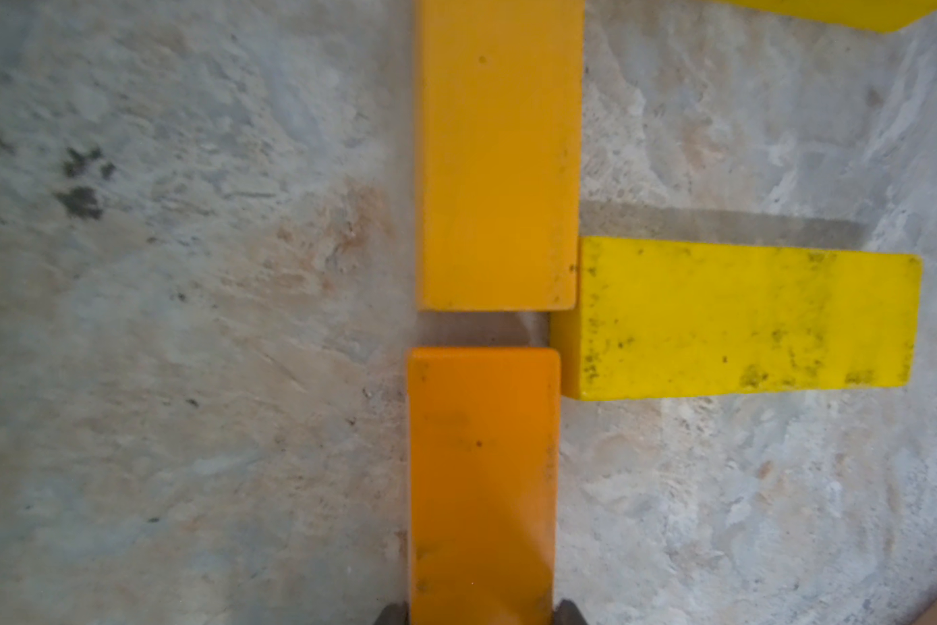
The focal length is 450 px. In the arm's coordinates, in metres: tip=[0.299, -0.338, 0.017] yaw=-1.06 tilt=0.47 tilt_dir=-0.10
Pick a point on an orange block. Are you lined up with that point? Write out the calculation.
Orange block: at (478, 404)
Going straight down, the gripper lands at: (480, 616)
Gap right in the picture ≈ -0.004 m
Gap up in the picture ≈ 0.044 m
Picture right, in the arm's axes = (cos(yaw), sin(yaw)) = (cos(-1.06), sin(-1.06)) = (0.489, -0.872)
Picture up, in the arm's axes = (-sin(yaw), cos(yaw)) = (0.872, 0.489)
Move = gap right × picture right + gap up × picture up = -0.004 × (0.489, -0.872) + 0.044 × (0.872, 0.489) = (0.036, 0.025) m
Target = tip + move = (0.299, -0.338) + (0.036, 0.025) = (0.335, -0.313) m
Distance to move = √(0.036² + 0.025²) = 0.044 m
Lined up (within 0.02 m)? 0.044 ≥ 0.02, so no
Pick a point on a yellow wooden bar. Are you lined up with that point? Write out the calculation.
Yellow wooden bar: at (694, 317)
Going straight down, the gripper lands at: (480, 616)
Gap right in the picture ≈ 0.042 m
Gap up in the picture ≈ 0.058 m
Picture right, in the arm's axes = (cos(yaw), sin(yaw)) = (cos(-1.06), sin(-1.06)) = (0.489, -0.872)
Picture up, in the arm's axes = (-sin(yaw), cos(yaw)) = (0.872, 0.489)
Move = gap right × picture right + gap up × picture up = 0.042 × (0.489, -0.872) + 0.058 × (0.872, 0.489) = (0.071, -0.008) m
Target = tip + move = (0.299, -0.338) + (0.071, -0.008) = (0.370, -0.346) m
Distance to move = √(0.071² + (-0.008)²) = 0.071 m
Lined up (within 0.02 m)? 0.071 ≥ 0.02, so no
